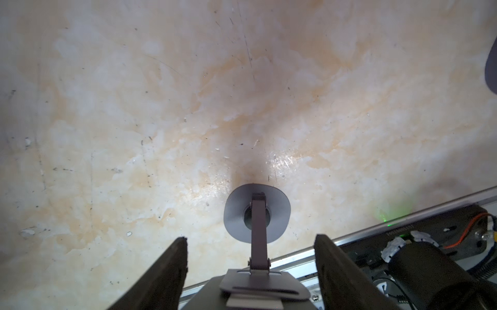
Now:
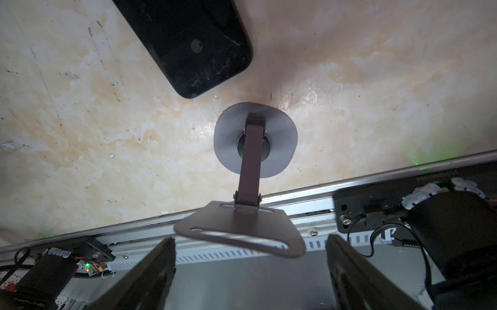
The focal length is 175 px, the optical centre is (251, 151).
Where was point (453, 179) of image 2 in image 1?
[411, 232]
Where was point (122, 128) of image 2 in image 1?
[146, 208]
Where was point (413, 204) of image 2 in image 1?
[390, 257]
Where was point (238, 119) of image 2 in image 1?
[244, 196]
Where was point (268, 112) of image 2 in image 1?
[267, 189]
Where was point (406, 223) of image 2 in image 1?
[390, 276]
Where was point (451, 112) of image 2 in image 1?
[392, 183]
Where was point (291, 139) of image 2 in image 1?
[286, 208]
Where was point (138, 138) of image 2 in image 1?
[158, 216]
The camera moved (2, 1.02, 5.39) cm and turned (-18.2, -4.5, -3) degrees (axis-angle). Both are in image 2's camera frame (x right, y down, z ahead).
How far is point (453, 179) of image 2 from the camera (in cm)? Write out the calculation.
Match in image 1: (411, 232)
Lens distortion: small
Without the rotation = (411, 232) rotated by (18.2, 4.5, 3) degrees = (417, 183)
Parallax in x = 417 - 453 = -36 px
Pixels from centre = 417 - 251 = 166 px
Depth = (focal length * move right - pixels from centre * move ahead) / parallax = (175 * 2 - 166 * 5.39) / (-36) = (350 - 894.74) / (-36) = -544.74 / (-36) = 15.1 cm
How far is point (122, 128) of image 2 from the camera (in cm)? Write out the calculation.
Match in image 1: (146, 208)
Lens distortion: small
Without the rotation = (146, 208) rotated by (18.2, 4.5, 3) degrees = (167, 145)
Parallax in x = 167 - 122 = 45 px
Pixels from centre = 167 - 251 = -84 px
Depth = (focal length * move right - pixels from centre * move ahead) / parallax = (175 * 2 - (-84) * 5.39) / 45 = (350 - (-452.76)) / 45 = 802.76 / 45 = 17.8 cm
